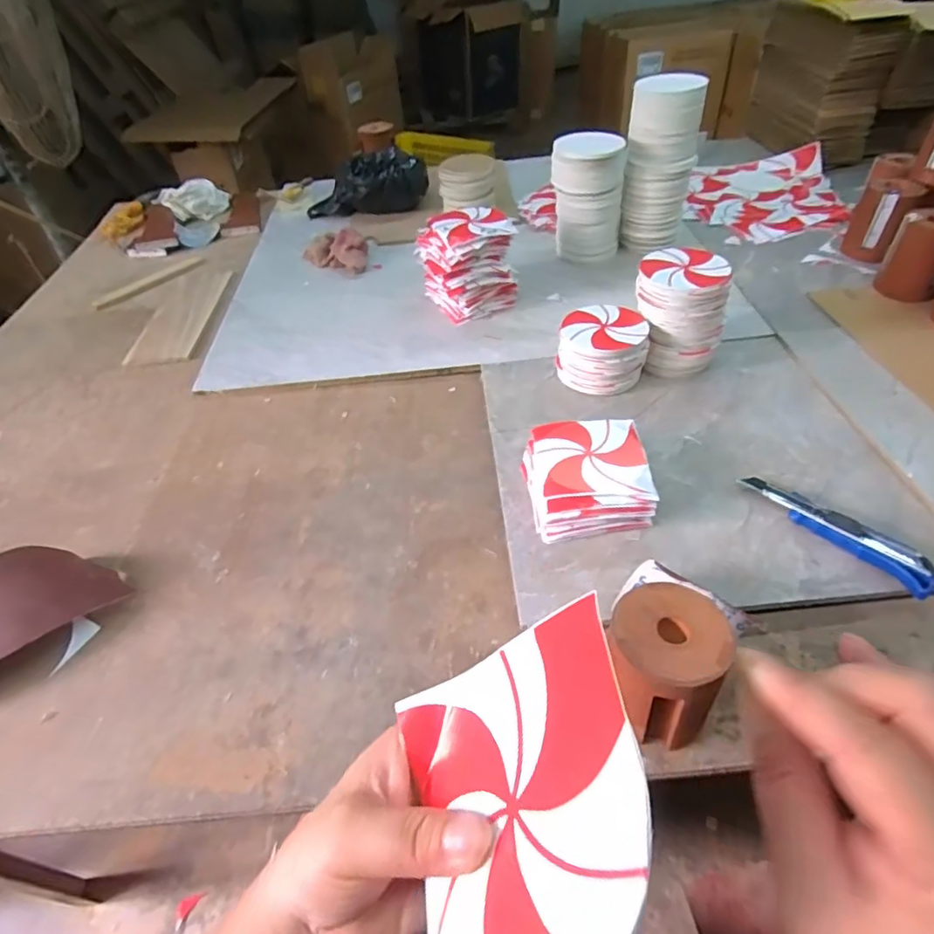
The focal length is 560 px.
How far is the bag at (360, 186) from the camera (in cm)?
112.5
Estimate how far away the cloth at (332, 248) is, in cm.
100.5
